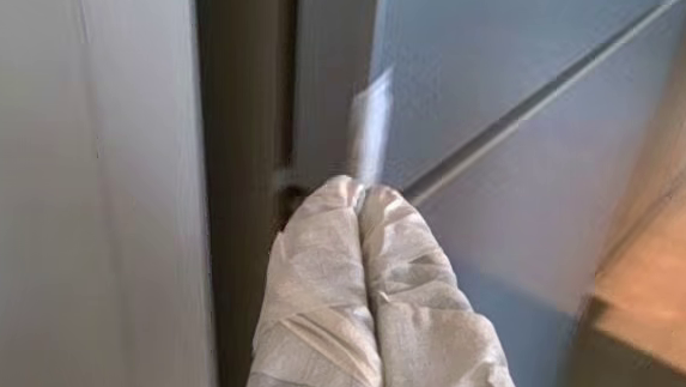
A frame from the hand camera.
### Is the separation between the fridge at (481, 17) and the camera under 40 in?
Yes

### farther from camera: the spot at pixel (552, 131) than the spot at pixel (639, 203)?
No

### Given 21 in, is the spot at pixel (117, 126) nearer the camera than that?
Yes

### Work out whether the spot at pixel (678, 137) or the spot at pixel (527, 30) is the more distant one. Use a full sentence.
As for the spot at pixel (678, 137) and the spot at pixel (527, 30), the farther away is the spot at pixel (678, 137).

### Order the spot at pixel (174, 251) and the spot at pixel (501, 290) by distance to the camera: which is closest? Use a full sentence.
Of the spot at pixel (174, 251) and the spot at pixel (501, 290), nearest the camera position is the spot at pixel (174, 251).

